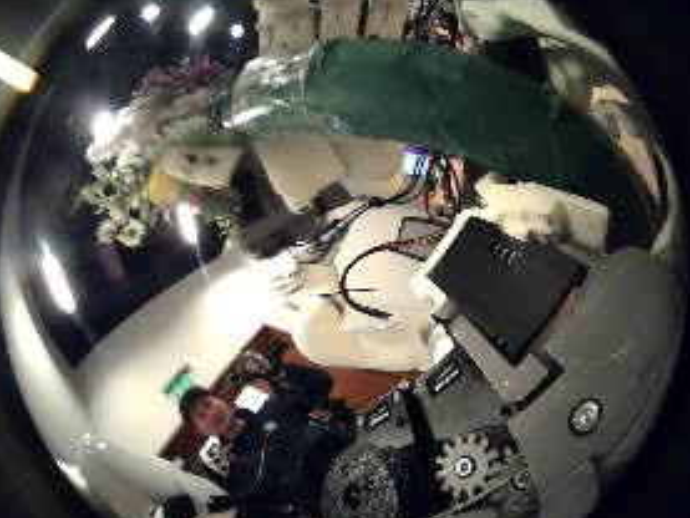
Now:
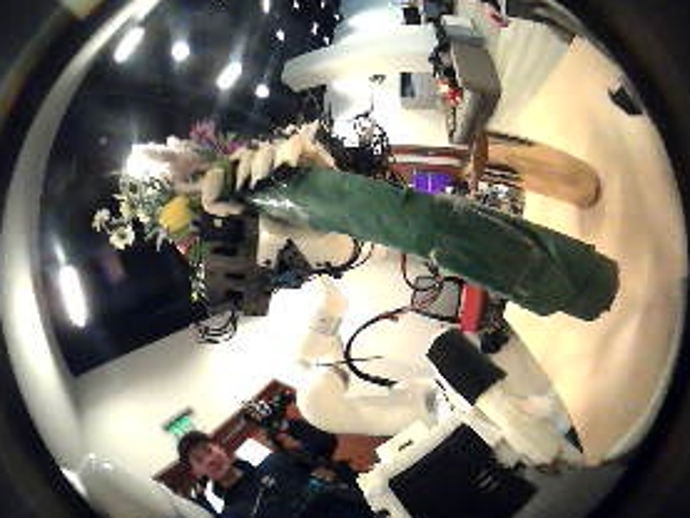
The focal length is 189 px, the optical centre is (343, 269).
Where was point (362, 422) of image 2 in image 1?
[361, 354]
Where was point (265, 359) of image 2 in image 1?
[254, 305]
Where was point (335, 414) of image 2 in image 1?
[334, 347]
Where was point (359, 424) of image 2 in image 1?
[359, 356]
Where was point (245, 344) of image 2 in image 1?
[232, 293]
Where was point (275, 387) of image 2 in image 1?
[266, 332]
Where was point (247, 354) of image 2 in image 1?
[236, 302]
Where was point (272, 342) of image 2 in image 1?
[259, 287]
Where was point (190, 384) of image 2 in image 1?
[184, 341]
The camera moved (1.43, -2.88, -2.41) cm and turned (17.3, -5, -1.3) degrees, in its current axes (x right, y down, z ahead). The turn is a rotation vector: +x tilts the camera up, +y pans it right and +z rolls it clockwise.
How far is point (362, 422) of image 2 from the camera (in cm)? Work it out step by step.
In image 1: (361, 354)
Lens distortion: too large to triangulate
Depth ≈ 32.2 cm
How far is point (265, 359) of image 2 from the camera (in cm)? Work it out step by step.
In image 1: (254, 305)
Lens distortion: too large to triangulate
Depth ≈ 194.2 cm
